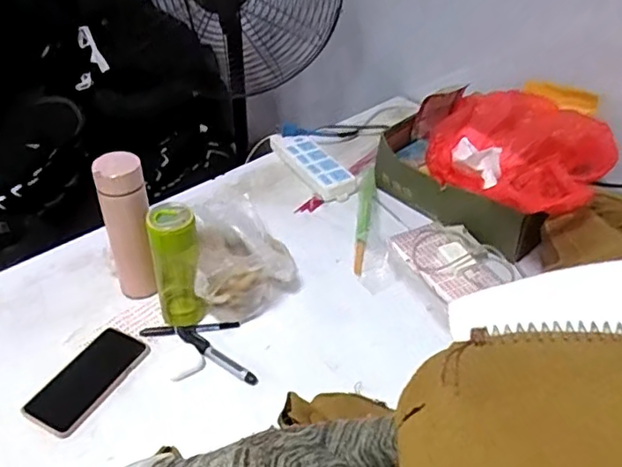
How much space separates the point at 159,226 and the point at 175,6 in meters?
0.833

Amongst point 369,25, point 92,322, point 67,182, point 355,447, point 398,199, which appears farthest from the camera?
point 67,182

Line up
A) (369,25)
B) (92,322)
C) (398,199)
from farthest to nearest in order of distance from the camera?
(369,25) > (398,199) > (92,322)

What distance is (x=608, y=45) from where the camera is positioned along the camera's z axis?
1.524 m

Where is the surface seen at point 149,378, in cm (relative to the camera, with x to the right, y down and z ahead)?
(-22.2, 19.9, 80.7)

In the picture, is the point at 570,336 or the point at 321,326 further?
the point at 321,326

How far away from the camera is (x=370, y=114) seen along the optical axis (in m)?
1.462

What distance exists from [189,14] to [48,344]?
3.085 feet

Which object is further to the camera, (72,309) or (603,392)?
(72,309)

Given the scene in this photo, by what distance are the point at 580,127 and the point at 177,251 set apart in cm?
70.6

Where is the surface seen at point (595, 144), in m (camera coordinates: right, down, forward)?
(0.479, -0.151, 0.992)

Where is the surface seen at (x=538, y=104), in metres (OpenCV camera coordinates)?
(0.448, -0.254, 1.157)

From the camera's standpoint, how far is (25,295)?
0.927m

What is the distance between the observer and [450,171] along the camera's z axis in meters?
1.011

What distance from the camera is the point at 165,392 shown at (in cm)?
80.3

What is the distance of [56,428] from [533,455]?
0.685 metres

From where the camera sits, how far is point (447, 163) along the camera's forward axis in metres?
1.028

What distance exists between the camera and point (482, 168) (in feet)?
3.315

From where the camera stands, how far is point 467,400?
21.2 cm

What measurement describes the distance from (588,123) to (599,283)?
0.880 metres

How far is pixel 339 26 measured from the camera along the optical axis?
150.0 cm

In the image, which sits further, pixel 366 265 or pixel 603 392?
pixel 366 265

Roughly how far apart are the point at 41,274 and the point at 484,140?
82.2 cm
